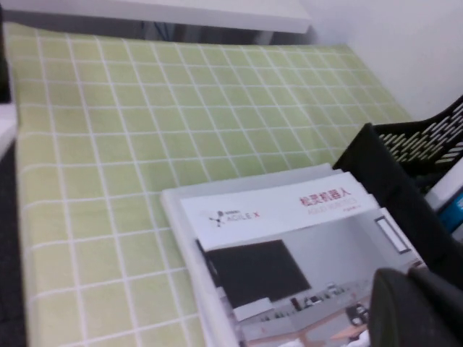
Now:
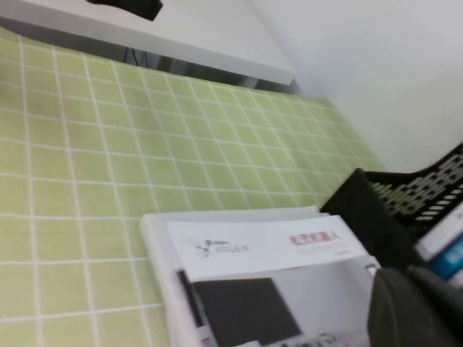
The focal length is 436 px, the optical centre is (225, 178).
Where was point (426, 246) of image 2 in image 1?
[437, 193]
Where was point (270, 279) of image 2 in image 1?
[280, 240]
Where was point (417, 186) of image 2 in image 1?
[432, 132]
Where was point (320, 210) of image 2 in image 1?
[333, 167]
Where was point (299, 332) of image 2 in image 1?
[308, 287]
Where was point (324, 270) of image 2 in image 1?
[333, 227]
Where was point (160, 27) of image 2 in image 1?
out of view
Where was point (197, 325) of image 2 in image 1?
[215, 286]
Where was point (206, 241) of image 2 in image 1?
[218, 212]
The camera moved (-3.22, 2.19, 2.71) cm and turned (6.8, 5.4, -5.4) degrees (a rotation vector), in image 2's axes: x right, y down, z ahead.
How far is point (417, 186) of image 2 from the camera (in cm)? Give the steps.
In image 1: (432, 132)
Lens distortion: small
Corrected for the turn = (432, 132) rotated by (-6.8, -5.4, 5.4) degrees = (384, 202)
Disparity in x = 384 - 417 = -33 px
Pixels from centre = 384 - 225 = 159 px
Depth = (focal length · move right - pixels from centre · move ahead) / disparity = (436 · (-3.22) - 159 · 2.71) / (-33) = (-1403.92 - 430.89) / (-33) = -1834.81 / (-33) = 55.6 cm
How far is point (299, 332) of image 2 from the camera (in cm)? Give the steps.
In image 1: (308, 287)
Lens distortion: small
Corrected for the turn = (308, 287) rotated by (-6.8, -5.4, 5.4) degrees = (255, 348)
Disparity in x = 255 - 299 = -44 px
Pixels from centre = 255 - 225 = 30 px
Depth = (focal length · move right - pixels from centre · move ahead) / disparity = (436 · (-3.22) - 30 · 2.71) / (-44) = (-1403.92 - 81.3) / (-44) = -1485.22 / (-44) = 33.8 cm
